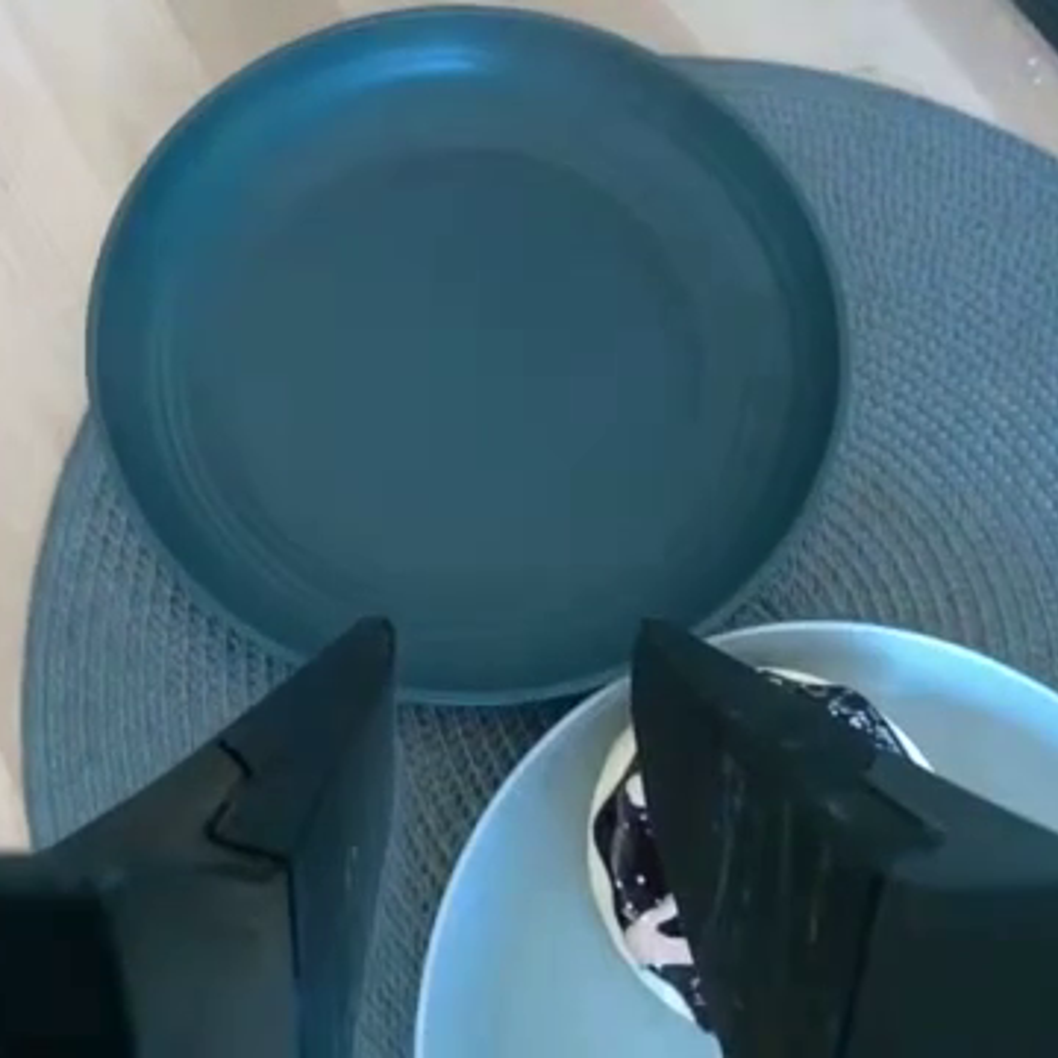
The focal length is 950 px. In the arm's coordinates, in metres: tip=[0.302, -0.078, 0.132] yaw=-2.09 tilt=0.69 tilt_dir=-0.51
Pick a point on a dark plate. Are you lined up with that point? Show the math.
Dark plate: pixel (465, 333)
Going straight down, the gripper lands at: (471, 780)
Gap right in the picture ≈ 0.000 m
Gap up in the picture ≈ 0.122 m
Picture right, in the arm's axes = (cos(yaw), sin(yaw)) = (cos(-2.09), sin(-2.09)) = (-0.496, -0.868)
Picture up, in the arm's axes = (-sin(yaw), cos(yaw)) = (0.868, -0.496)
Move = gap right × picture right + gap up × picture up = 0.000 × (-0.496, -0.868) + 0.122 × (0.868, -0.496) = (0.106, -0.061) m
Goal = tip + move = (0.302, -0.078) + (0.106, -0.061) = (0.408, -0.139) m
Length of the move = √(0.106² + (-0.061)²) = 0.122 m
Lined up (within 0.02 m)? 0.122 ≥ 0.02, so no
